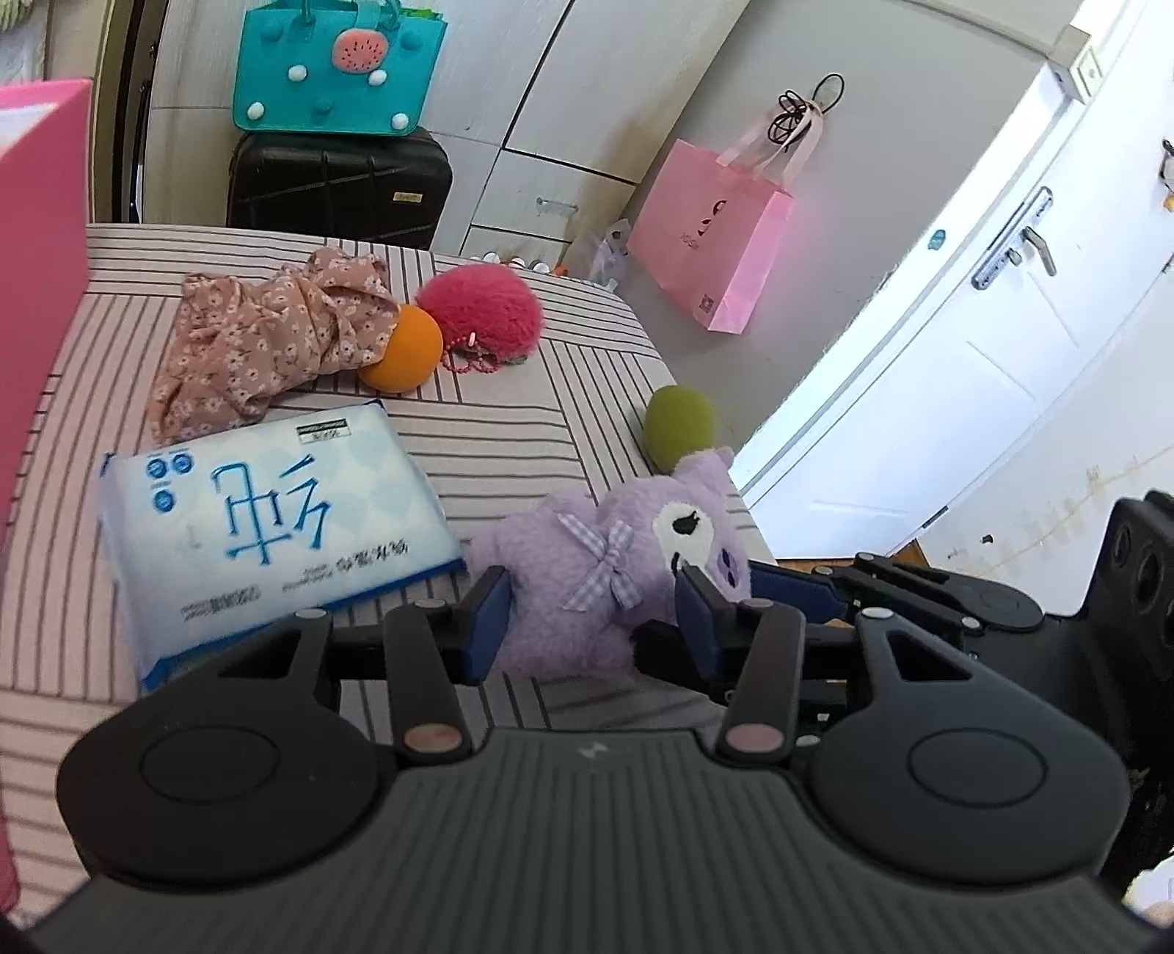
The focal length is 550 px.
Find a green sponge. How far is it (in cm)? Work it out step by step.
Location: (679, 426)
Endpoints: (640, 443), (710, 405)
Size in the image = √((710 - 640)² + (443 - 405)²) = 80 px
Physical size ≈ 4.3 cm
Distance from the camera = focal length × physical size / size in the image = 550 × 4.3 / 80 = 29.6 cm
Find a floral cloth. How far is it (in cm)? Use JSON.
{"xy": [272, 338], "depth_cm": 17.4}
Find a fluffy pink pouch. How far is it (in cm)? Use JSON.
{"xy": [481, 312], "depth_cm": 26.3}
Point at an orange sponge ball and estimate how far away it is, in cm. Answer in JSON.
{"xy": [404, 357], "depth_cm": 22.1}
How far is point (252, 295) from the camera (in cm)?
18.7
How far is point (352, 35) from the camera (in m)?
0.524
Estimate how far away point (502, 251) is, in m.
1.181
